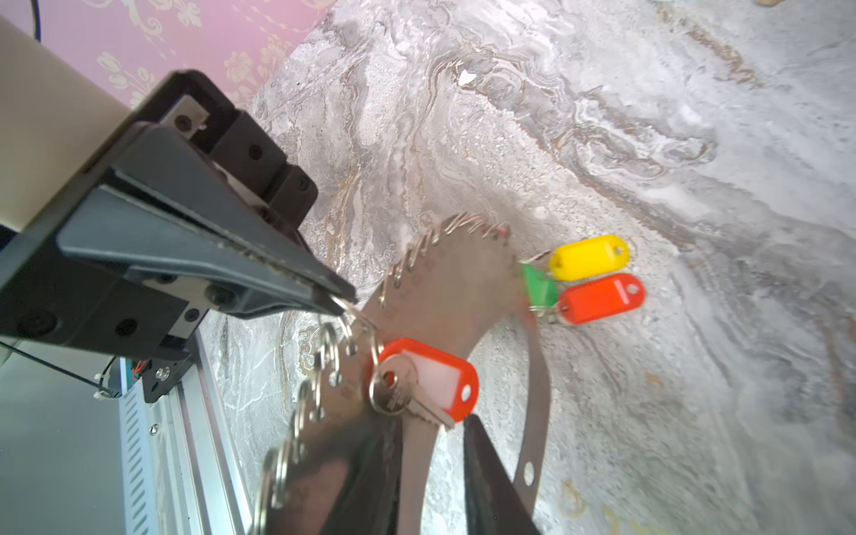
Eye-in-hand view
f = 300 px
Direction check: does moving the yellow tag @ x=591, y=257 to the red-tagged key @ x=426, y=384 mean going left or right in the image?
left
Answer down or up: on screen, which way is the red-tagged key @ x=426, y=384 from the orange tag @ x=602, y=299?
down
For lining up with the orange tag @ x=602, y=299, which lateral direction is correct for the gripper?
right
In the image, is the red-tagged key @ x=426, y=384 up or down from the yellow tag @ x=591, y=257?
down
The red-tagged key @ x=426, y=384 is fixed in place. Closer to the camera or farther from it: which way does the orange tag @ x=602, y=299 have to go to reach it?
closer
Relative to where the red-tagged key @ x=426, y=384 is, is the yellow tag @ x=591, y=257 farther from the lens or closer to it?
farther
